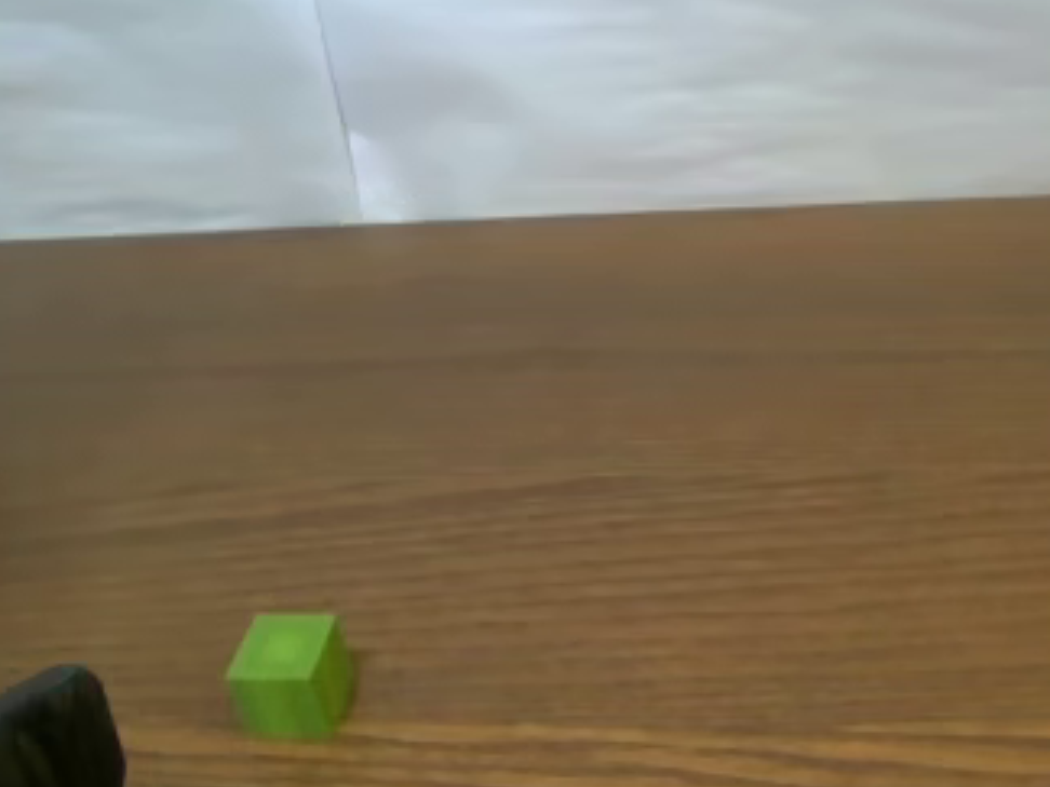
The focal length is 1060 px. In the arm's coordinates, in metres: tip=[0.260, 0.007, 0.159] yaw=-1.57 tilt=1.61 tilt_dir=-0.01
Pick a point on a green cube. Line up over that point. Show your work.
Green cube: at (286, 672)
Spot straight below the gripper: below the picture
Offset right in the picture ≈ -0.122 m
Offset up in the picture ≈ 0.146 m
Picture right, in the arm's axes = (cos(yaw), sin(yaw)) = (cos(-1.57), sin(-1.57)) = (0.001, -1.000)
Picture up, in the arm's axes = (-sin(yaw), cos(yaw)) = (1.000, 0.001)
Move = offset right × picture right + offset up × picture up = -0.122 × (0.001, -1.000) + 0.146 × (1.000, 0.001) = (0.146, 0.122) m
New position = tip + move = (0.260, 0.007) + (0.146, 0.122) = (0.406, 0.129) m
Distance to move = √(0.146² + 0.122²) = 0.190 m
Already lined up (within 0.02 m)? 0.190 ≥ 0.02, so no
